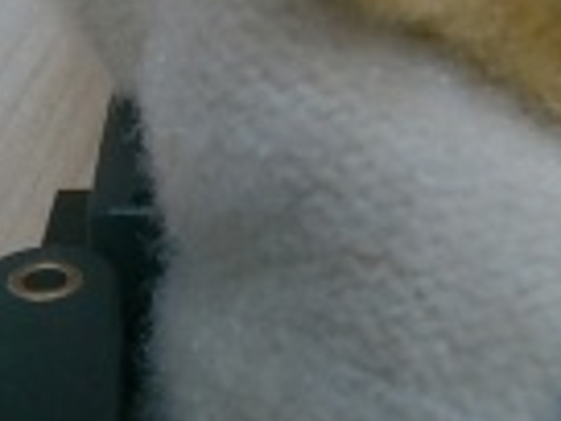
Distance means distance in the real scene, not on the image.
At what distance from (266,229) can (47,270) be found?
25 mm

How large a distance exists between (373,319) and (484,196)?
0.46 inches

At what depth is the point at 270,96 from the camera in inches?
2.56

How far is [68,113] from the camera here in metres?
0.153

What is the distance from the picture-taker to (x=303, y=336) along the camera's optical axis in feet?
0.219

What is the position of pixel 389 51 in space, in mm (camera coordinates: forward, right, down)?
(64, 8, -11)

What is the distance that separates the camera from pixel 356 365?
0.065 m

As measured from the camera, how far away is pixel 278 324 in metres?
0.068

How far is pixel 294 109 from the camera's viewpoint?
0.064 metres

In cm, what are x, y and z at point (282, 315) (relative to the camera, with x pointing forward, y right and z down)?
(6.8, 0.0, 0.8)

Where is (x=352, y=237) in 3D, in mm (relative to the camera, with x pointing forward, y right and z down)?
(65, 5, 2)

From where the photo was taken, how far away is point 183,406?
72mm

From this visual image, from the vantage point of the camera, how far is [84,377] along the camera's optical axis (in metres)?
0.068

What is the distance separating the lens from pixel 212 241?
0.235 ft

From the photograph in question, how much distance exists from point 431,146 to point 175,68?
0.021m
